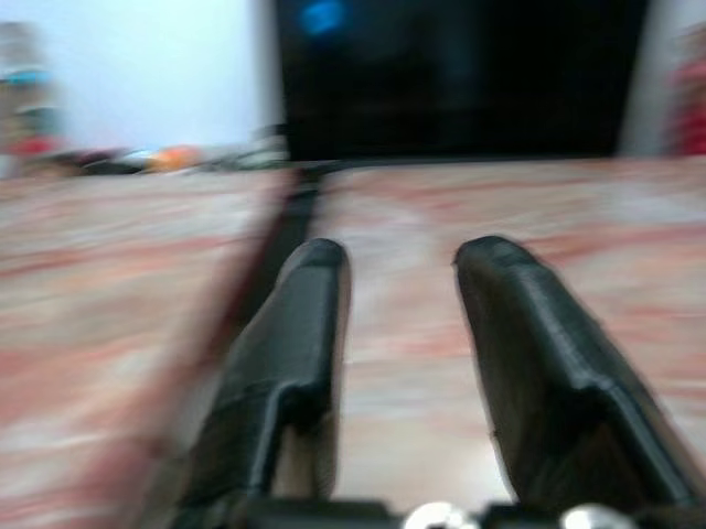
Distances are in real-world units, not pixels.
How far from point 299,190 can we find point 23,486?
2.162 ft

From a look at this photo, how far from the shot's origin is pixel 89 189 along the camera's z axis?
95.9 centimetres

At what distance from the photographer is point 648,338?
13.26 inches

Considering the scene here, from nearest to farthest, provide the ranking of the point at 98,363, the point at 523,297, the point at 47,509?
the point at 523,297, the point at 47,509, the point at 98,363

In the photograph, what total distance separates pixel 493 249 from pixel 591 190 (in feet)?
2.777

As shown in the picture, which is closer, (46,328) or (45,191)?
(46,328)

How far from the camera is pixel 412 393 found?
0.984 ft

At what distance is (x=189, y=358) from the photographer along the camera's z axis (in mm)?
367

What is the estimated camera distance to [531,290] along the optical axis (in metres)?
0.070

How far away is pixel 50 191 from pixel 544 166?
42.29 inches

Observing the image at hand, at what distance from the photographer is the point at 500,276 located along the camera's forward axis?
76mm

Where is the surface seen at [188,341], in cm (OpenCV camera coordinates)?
(-14.7, 7.1, 39.3)

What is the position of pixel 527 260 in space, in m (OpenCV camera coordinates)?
(0.031, 0.000, 0.078)

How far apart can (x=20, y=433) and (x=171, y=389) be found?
3.89 inches

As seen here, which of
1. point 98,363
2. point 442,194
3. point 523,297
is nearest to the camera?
point 523,297

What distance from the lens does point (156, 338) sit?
0.399 m

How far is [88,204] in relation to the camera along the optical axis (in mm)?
868

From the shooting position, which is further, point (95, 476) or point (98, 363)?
point (98, 363)

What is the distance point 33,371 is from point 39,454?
0.358 feet

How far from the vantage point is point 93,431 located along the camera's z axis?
29.9 centimetres

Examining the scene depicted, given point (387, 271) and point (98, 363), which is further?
point (387, 271)

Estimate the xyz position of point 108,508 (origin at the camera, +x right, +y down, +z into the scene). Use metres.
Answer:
(-0.136, 0.137, 0.244)

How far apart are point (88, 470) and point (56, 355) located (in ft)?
0.526
